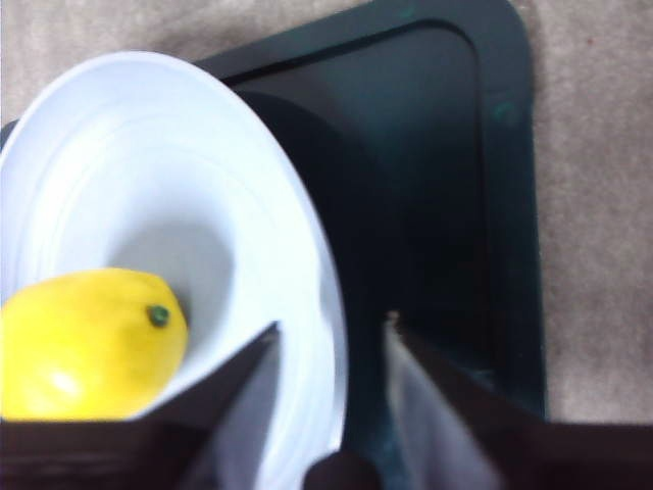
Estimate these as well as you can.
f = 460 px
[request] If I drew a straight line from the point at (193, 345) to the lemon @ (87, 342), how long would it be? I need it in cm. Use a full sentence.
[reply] The distance from the point at (193, 345) to the lemon @ (87, 342) is 5.0 cm.
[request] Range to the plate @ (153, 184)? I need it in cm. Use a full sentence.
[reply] Relative to the camera, the plate @ (153, 184) sits at a depth of 17.8 cm.
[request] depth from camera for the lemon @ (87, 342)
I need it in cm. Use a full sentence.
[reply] From the viewpoint of this photo, the lemon @ (87, 342) is 13.4 cm away.
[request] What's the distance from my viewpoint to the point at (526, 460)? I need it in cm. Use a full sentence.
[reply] The point at (526, 460) has a depth from the camera of 5.7 cm.
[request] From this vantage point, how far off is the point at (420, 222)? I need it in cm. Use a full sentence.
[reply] The distance between the lens and the point at (420, 222) is 13.8 cm.
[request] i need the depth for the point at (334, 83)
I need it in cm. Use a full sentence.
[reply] In camera coordinates, the point at (334, 83) has a depth of 14.9 cm.
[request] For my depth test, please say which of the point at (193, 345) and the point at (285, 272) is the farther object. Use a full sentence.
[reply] Comparing how far the point at (193, 345) and the point at (285, 272) are from the camera, the farther is the point at (193, 345).
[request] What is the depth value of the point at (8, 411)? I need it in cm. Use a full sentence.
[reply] Measured from the camera, the point at (8, 411) is 14.0 cm away.
